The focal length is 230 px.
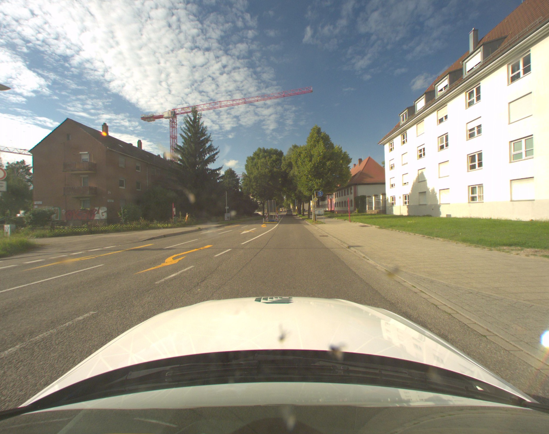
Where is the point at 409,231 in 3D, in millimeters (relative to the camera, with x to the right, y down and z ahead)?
(7685, 788, 13312)

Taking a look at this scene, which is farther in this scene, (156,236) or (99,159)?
(99,159)

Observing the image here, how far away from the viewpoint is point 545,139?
46.6ft

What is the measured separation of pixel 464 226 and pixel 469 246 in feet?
24.1

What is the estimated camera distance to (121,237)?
13911 millimetres

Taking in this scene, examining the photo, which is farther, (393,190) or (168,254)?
(393,190)

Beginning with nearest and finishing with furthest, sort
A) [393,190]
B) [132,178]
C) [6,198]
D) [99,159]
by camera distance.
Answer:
[99,159], [132,178], [393,190], [6,198]

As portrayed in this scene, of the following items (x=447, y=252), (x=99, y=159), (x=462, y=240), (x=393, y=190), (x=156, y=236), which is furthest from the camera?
(x=393, y=190)

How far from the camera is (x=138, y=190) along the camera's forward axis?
109 feet

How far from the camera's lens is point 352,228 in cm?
1761

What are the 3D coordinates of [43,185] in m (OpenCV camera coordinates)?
(-27.93, -3.74, 27.25)

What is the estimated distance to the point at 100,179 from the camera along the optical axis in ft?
88.3

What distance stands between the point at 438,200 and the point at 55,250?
3068 cm

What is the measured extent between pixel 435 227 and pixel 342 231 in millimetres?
5260

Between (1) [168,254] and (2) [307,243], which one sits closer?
(1) [168,254]

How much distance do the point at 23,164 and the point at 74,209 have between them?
5933 centimetres

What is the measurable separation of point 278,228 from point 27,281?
53.4ft

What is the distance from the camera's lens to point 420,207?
27.8 metres

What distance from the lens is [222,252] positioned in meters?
8.81

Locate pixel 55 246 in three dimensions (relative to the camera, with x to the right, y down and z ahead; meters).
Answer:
(-10.67, 1.42, 11.08)

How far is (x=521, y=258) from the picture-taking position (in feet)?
21.5

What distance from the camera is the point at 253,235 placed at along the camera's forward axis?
14.9 metres

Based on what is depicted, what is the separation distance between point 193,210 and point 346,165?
939 inches
